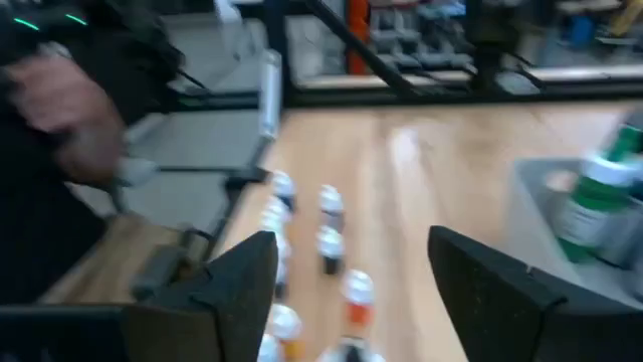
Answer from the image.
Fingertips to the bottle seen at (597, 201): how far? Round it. Roughly 9 inches
